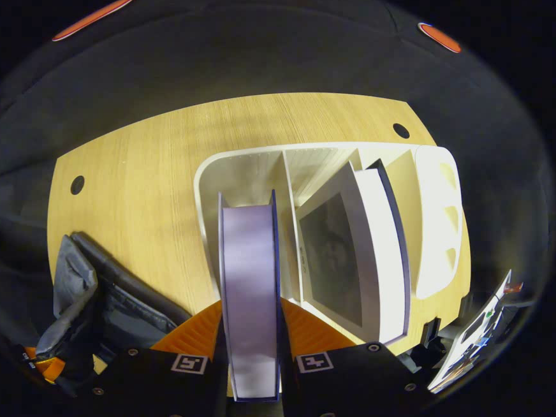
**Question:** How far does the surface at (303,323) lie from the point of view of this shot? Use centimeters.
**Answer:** 10.3

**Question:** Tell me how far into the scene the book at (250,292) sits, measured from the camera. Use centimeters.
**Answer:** 11.7

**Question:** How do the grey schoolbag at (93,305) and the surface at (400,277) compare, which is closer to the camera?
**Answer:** surface at (400,277)

